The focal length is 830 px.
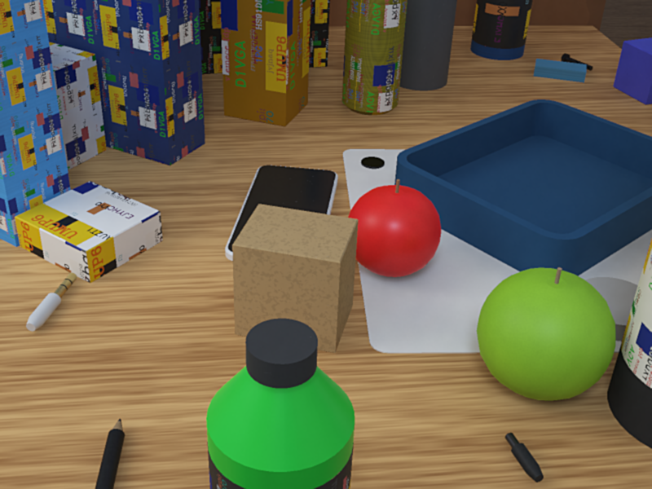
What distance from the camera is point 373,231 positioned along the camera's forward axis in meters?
0.593

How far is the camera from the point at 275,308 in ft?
1.787

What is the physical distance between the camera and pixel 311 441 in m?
0.344

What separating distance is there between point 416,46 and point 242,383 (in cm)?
65.2

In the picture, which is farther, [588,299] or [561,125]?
[561,125]

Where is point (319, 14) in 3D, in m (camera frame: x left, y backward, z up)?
(0.007, -0.967, 0.268)

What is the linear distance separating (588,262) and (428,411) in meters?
0.213

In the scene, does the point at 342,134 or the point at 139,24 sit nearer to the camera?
the point at 139,24

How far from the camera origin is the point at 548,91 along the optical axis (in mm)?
963

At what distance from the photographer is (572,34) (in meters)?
1.145

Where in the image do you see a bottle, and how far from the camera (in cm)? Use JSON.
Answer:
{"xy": [280, 417], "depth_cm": 34.1}

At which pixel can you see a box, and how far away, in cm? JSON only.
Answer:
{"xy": [295, 271], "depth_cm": 52.5}

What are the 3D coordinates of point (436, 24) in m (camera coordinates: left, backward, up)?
(-0.121, -0.911, 0.241)

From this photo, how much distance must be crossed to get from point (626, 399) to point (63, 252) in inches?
15.78

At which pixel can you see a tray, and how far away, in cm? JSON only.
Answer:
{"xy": [538, 184], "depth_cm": 75.9}

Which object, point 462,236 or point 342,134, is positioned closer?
point 462,236

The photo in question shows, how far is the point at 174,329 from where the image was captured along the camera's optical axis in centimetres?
56.8

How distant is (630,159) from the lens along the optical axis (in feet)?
2.576

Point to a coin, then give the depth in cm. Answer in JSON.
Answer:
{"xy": [372, 162], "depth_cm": 78.7}

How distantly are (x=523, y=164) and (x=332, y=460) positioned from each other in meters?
0.510

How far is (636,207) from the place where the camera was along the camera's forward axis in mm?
661
